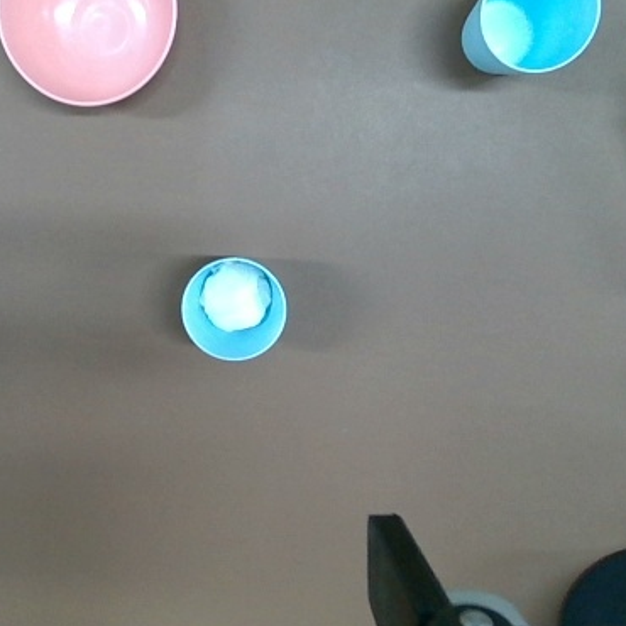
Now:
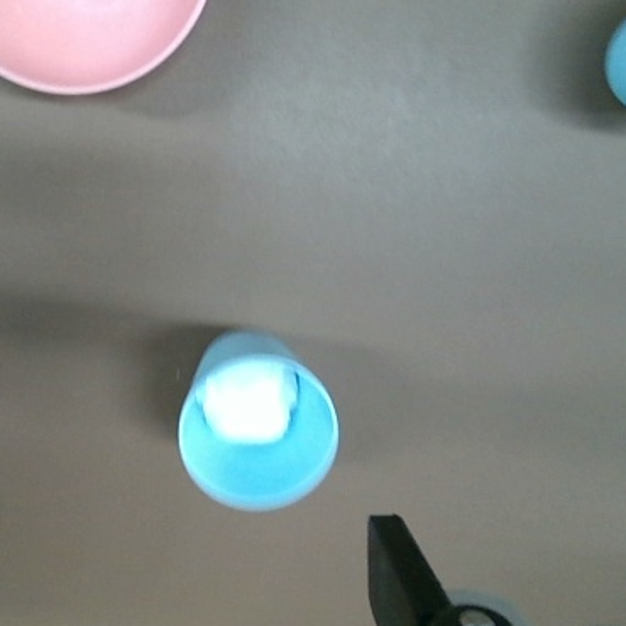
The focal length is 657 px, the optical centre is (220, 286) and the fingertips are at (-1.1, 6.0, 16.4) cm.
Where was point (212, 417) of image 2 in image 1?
[211, 314]
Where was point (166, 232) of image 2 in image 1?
[172, 195]
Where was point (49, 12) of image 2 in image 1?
[81, 58]
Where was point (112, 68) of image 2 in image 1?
[122, 86]
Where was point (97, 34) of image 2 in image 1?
[112, 67]
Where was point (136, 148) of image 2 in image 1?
[145, 139]
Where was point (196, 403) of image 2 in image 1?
[199, 303]
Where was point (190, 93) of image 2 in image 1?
[178, 99]
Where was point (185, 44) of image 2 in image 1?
[167, 65]
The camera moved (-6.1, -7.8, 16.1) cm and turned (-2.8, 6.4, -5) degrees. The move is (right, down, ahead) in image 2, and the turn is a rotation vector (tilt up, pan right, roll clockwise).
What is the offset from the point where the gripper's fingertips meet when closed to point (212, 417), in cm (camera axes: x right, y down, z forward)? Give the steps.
In image 1: (211, 314)
Lens distortion: small
Without the rotation = (211, 314) rotated by (2.8, -6.4, 5) degrees = (136, 278)
Shift in y = 278 - 417 = -139 px
Pixels from centre = 278 - 286 = -8 px
Depth = (focal length * move down - pixels from centre * move ahead) / shift = (657 * (-7.8) - (-8) * 16.1) / (-139) = (-5124.6 - (-128.8)) / (-139) = -4995.8 / (-139) = 35.9 cm
Right of the camera = (x - centre x) * depth / focal length = (212 - 220) * 35.9 / 657 = -0.4 cm
Down from the camera = (y - centre y) * depth / focal length = (417 - 286) * 35.9 / 657 = 7.2 cm
From the fingertips = (right, down, depth) - fingertips = (-0.4, 7.2, 35.9) - (-1.1, 6.0, 16.4) = (0.7, 1.2, 19.5) cm
Between the fingers? no
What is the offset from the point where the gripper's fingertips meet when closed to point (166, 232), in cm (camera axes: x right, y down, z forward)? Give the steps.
In image 1: (172, 195)
Lens distortion: small
Without the rotation = (172, 195) rotated by (2.8, -6.4, 5) degrees = (106, 153)
Shift in y = 153 - 232 = -79 px
Pixels from centre = 153 - 286 = -133 px
Depth = (focal length * move down - pixels from centre * move ahead) / shift = (657 * (-7.8) - (-133) * 16.1) / (-79) = (-5124.6 - (-2141.3)) / (-79) = -2983.3 / (-79) = 37.8 cm
Right of the camera = (x - centre x) * depth / focal length = (166 - 220) * 37.8 / 657 = -3.1 cm
Down from the camera = (y - centre y) * depth / focal length = (232 - 286) * 37.8 / 657 = -3.1 cm
From the fingertips = (right, down, depth) - fingertips = (-3.1, -3.1, 37.8) - (-1.1, 6.0, 16.4) = (-2.0, -9.1, 21.4) cm
Between the fingers? no
